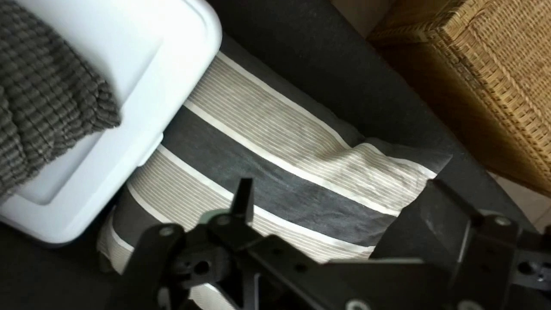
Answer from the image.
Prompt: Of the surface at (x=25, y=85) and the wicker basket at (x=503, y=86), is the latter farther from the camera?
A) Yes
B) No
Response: A

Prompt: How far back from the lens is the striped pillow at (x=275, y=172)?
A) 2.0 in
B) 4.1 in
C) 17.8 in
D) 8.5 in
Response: C

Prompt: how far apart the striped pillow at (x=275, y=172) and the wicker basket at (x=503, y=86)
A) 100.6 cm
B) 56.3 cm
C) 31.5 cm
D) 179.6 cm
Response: B

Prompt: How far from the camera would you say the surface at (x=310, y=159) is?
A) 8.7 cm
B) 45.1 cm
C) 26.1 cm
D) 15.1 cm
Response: B

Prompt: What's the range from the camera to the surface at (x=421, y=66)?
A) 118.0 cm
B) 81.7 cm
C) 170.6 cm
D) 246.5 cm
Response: B

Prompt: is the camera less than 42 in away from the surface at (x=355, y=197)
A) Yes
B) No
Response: A

